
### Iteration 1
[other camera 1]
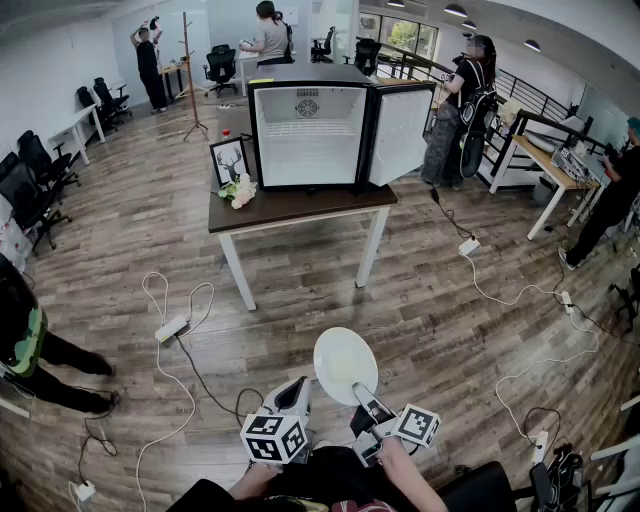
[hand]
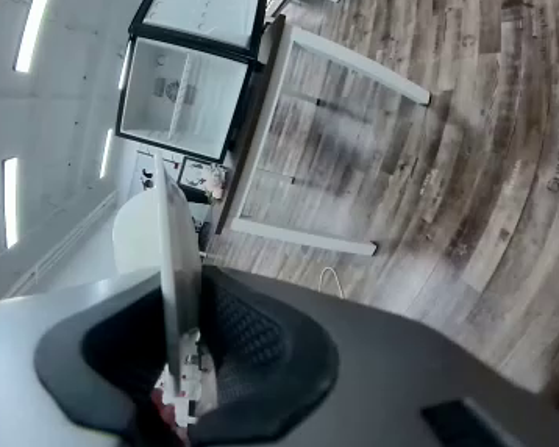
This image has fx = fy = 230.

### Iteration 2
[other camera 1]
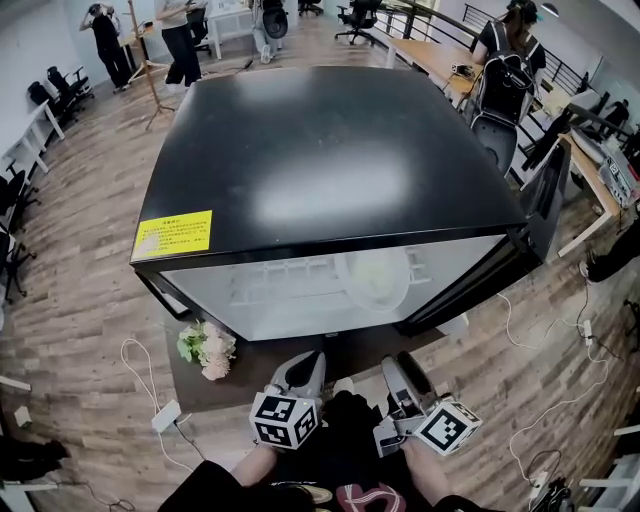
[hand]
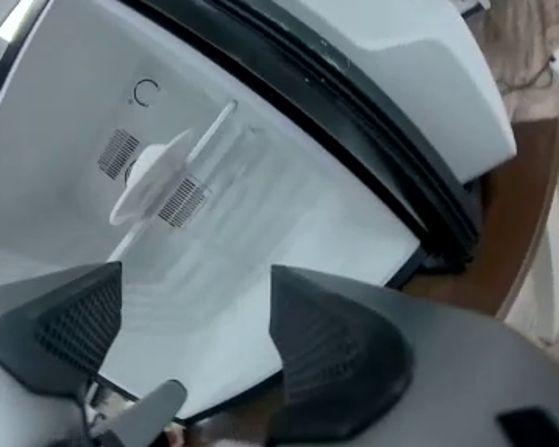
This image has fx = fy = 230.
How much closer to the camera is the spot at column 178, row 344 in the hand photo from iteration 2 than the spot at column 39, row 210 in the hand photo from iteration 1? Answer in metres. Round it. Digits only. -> 2.5
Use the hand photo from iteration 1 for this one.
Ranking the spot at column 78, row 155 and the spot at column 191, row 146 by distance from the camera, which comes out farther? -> spot at column 78, row 155
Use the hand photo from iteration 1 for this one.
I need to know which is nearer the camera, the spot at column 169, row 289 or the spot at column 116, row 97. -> spot at column 169, row 289
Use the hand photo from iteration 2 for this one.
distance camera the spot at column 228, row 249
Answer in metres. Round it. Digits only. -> 0.4
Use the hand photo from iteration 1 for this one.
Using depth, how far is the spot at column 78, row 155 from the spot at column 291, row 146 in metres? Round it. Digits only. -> 4.3
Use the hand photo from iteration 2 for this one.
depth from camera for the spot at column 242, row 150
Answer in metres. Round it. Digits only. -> 0.4
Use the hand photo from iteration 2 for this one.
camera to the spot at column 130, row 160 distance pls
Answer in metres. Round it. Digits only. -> 0.3
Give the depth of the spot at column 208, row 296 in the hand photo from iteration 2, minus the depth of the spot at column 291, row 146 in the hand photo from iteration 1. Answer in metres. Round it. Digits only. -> -1.9
